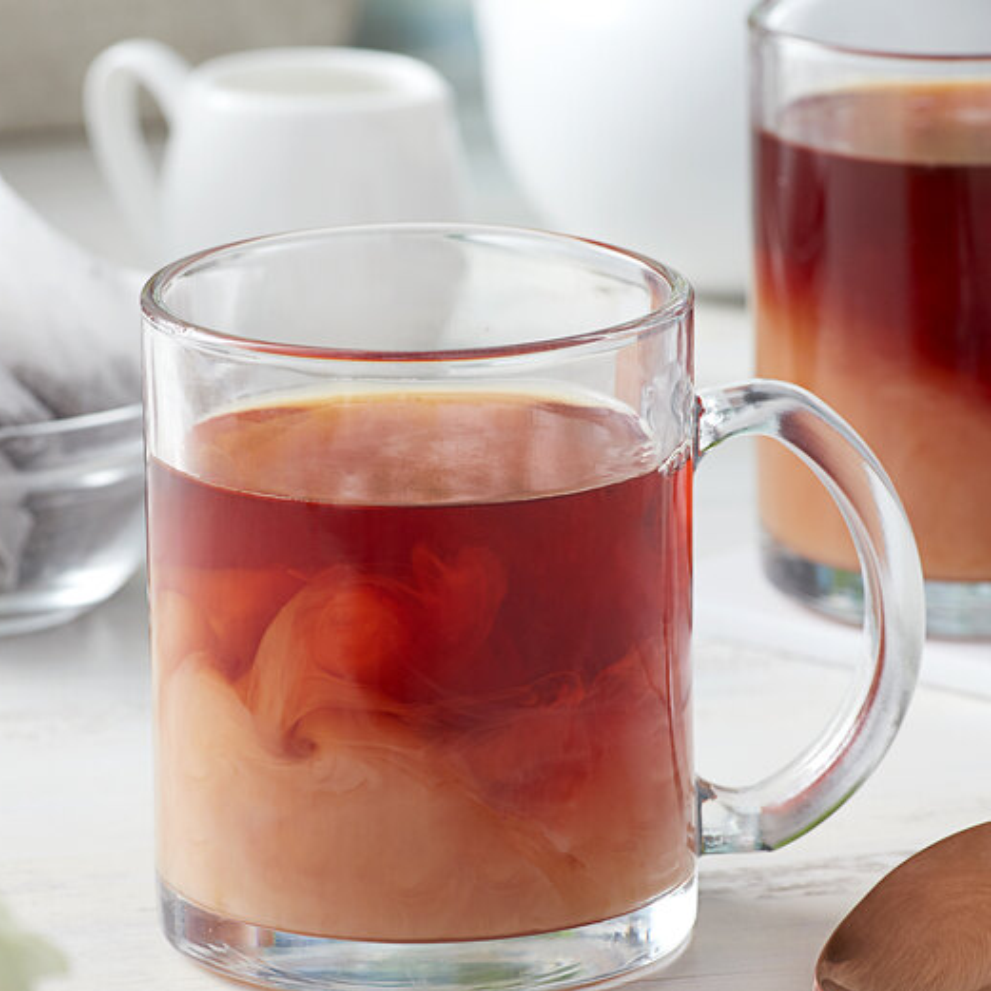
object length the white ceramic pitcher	8.9 cm.
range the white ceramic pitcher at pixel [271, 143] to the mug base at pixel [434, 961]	36.0 cm.
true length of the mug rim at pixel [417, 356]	8.1 cm.
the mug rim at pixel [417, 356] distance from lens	47.5 cm.
